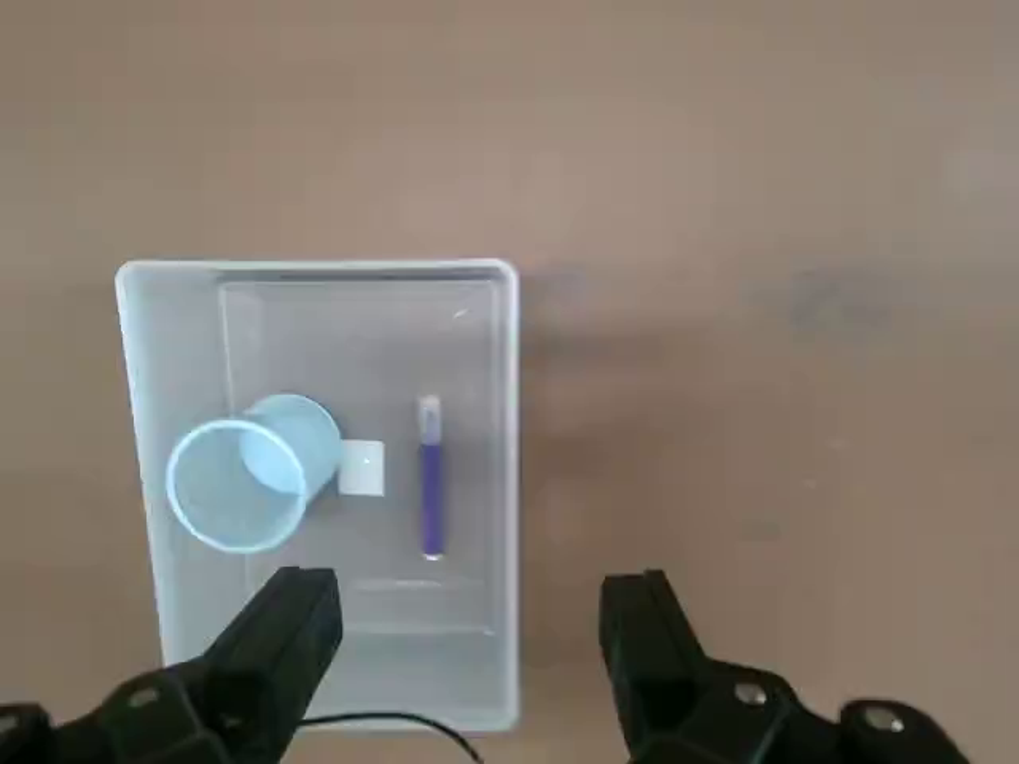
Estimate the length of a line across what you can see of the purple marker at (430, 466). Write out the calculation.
Real size ≈ 13.5 cm
Edge pixels: (430, 395), (432, 559)
Apparent size = sqrt((432 - 430)^2 + (559 - 395)^2) = 164 px
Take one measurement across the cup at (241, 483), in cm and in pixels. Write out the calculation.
Real size ≈ 12.1 cm
Edge pixels: (173, 512), (339, 443)
Apparent size = sqrt((339 - 173)^2 + (512 - 443)^2) = 180 px
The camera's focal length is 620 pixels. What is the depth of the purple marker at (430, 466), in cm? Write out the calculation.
Distance from the camera = focal length * real size / apparent size = 620 * 13.5 / 164 = 51.0 cm
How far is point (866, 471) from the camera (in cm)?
49.5
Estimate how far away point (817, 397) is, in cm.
48.2
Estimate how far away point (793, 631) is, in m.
0.524
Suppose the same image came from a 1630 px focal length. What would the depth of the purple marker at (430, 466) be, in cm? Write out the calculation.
Distance from the camera = focal length * real size / apparent size = 1630 * 13.5 / 164 = 134.2 cm
